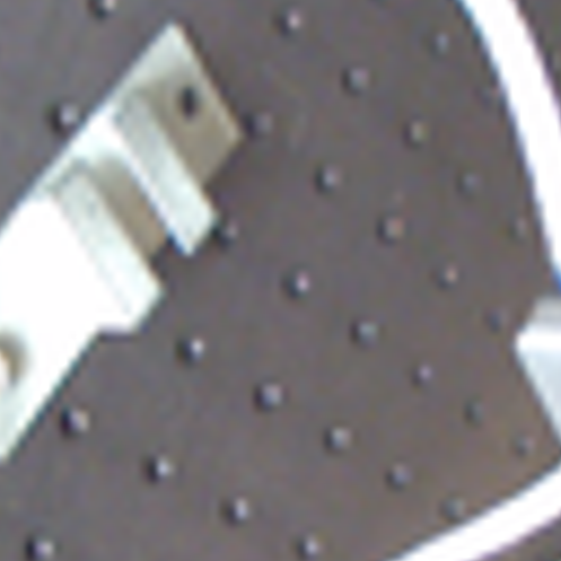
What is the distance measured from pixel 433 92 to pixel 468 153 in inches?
0.81

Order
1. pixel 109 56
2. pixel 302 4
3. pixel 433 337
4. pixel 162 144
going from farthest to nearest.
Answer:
pixel 433 337 > pixel 302 4 > pixel 109 56 > pixel 162 144

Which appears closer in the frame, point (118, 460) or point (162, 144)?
point (162, 144)

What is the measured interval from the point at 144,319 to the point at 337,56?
0.271ft

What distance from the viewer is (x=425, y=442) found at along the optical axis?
0.940ft

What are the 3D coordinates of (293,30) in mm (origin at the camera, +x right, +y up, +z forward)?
(3, 53, 263)

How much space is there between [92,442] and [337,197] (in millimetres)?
89

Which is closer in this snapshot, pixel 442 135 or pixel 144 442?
pixel 144 442

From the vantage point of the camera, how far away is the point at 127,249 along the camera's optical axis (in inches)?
7.98

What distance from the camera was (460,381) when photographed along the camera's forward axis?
29.5 cm

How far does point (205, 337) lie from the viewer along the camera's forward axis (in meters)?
0.24

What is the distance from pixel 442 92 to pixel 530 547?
0.12m

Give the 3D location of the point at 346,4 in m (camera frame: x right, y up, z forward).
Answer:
(0.019, 0.061, 0.271)

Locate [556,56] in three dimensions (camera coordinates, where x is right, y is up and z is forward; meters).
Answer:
(0.098, 0.061, 0.322)

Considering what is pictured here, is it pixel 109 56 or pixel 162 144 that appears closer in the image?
pixel 162 144

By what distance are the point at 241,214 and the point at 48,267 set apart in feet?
0.19

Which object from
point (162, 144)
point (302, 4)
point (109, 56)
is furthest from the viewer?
point (302, 4)

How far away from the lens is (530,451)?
313mm

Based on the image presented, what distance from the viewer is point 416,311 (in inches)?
11.21

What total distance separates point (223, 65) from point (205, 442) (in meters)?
0.07

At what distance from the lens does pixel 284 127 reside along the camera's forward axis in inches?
10.20

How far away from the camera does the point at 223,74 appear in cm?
24.9

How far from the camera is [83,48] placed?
0.23 metres
